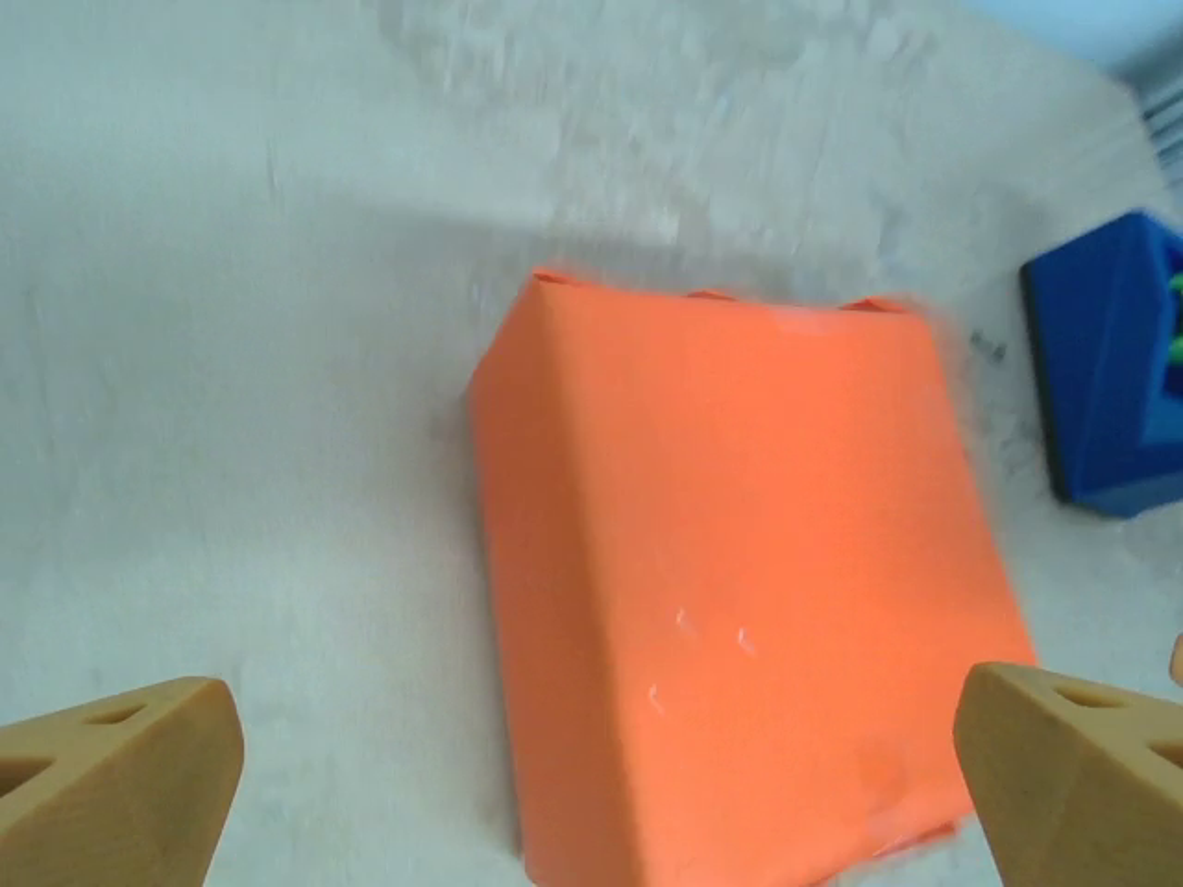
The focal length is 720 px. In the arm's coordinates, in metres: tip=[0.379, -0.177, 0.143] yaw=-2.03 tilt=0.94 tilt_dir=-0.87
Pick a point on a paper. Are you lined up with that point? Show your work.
Paper: pixel (740, 592)
Going straight down, the gripper lands at: (369, 710)
Error right in the picture ≈ 0.068 m
Error up in the picture ≈ 0.027 m
Picture right, in the arm's axes = (cos(yaw), sin(yaw)) = (cos(-2.03), sin(-2.03)) = (-0.443, -0.896)
Picture up, in the arm's axes = (-sin(yaw), cos(yaw)) = (0.896, -0.443)
Move = error right · picture right + error up · picture up = 0.068 · (-0.443, -0.896) + 0.027 · (0.896, -0.443) = (-0.006, -0.073) m
Target = tip + move = (0.379, -0.177) + (-0.006, -0.073) = (0.373, -0.250) m
Distance to move = √((-0.006)² + (-0.073)²) = 0.073 m
Lined up (within 0.02 m)? 0.073 ≥ 0.02, so no
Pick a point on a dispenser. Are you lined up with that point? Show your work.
Dispenser: pixel (1109, 370)
Going straight down, the gripper lands at: (369, 710)
Error right in the picture ≈ 0.350 m
Error up in the picture ≈ 0.170 m
Picture right, in the arm's axes = (cos(yaw), sin(yaw)) = (cos(-2.03), sin(-2.03)) = (-0.443, -0.896)
Picture up, in the arm's axes = (-sin(yaw), cos(yaw)) = (0.896, -0.443)
Move = error right · picture right + error up · picture up = 0.350 · (-0.443, -0.896) + 0.170 · (0.896, -0.443) = (-0.003, -0.389) m
Target = tip + move = (0.379, -0.177) + (-0.003, -0.389) = (0.376, -0.566) m
Distance to move = √((-0.003)² + (-0.389)²) = 0.389 m
Lined up (within 0.02 m)? 0.389 ≥ 0.02, so no
